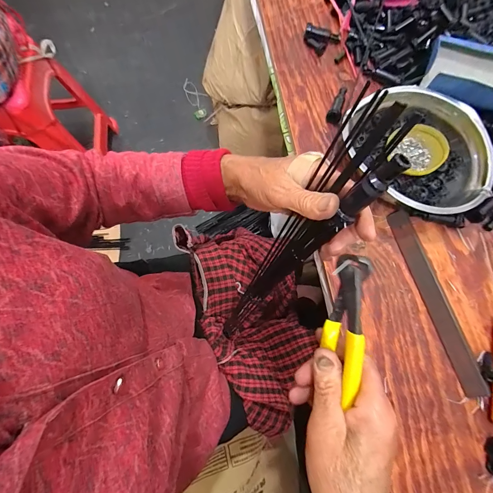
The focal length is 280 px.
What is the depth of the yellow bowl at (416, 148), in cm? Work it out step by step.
Opposite edges: (440, 131), (403, 174)
Actual span ≈ 8.6 cm
Span in the image = √((440 - 403)² + (174 - 131)²) = 57 px
Depth = focal length × actual span / span in the image = 280 × 8.6 / 57 = 42.2 cm
